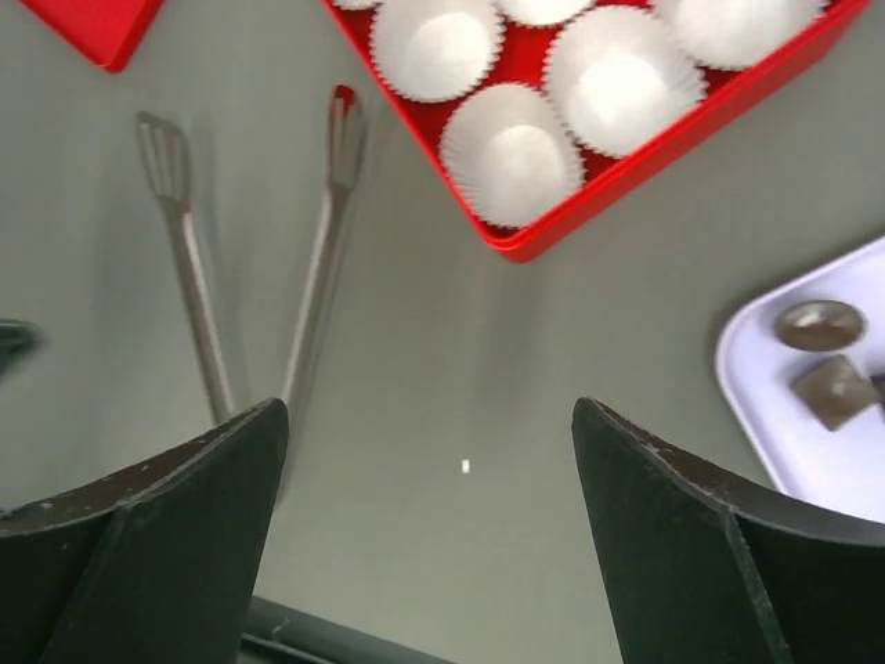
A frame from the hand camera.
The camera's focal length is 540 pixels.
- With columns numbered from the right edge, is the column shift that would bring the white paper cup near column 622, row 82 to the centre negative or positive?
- Positive.
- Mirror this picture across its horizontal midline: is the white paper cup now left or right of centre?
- Right.
